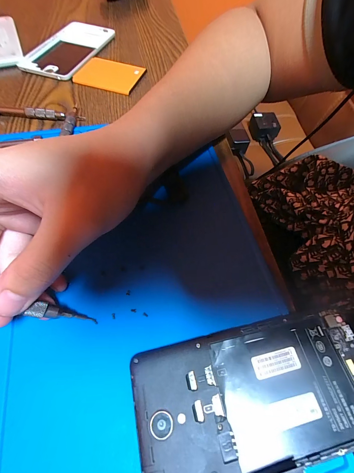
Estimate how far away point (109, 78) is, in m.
0.299
